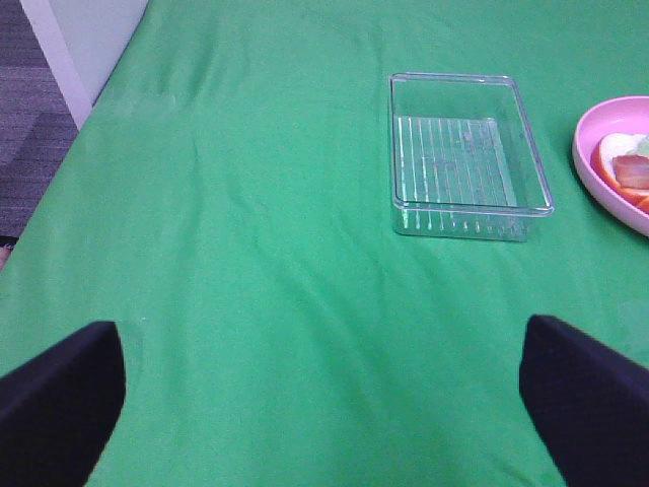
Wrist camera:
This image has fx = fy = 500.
Operator: Find the depth of the point at (227, 291). Roughly is fine. Tell me briefly.
Robot: Looks like 416 mm.
Operator: Find the depth of the point at (393, 49). Roughly is fine. Tell me briefly.
Robot: Looks like 656 mm.
Operator: Find the depth of the point at (425, 327). Roughly is fine. Tell me briefly.
Robot: Looks like 400 mm.
Operator: Find the depth of the point at (631, 201). Roughly is fine. Tell me briefly.
Robot: Looks like 467 mm.
Operator: Find the depth of the point at (281, 20). Roughly is fine. Tell me briefly.
Robot: Looks like 697 mm.
Operator: Find the depth of the point at (640, 434). Roughly is fine. Tell me briefly.
Robot: Looks like 81 mm.
Operator: Distance, the point at (227, 291) to the point at (393, 49)? Roughly is fine. Tell me briefly.
Robot: 409 mm or so.
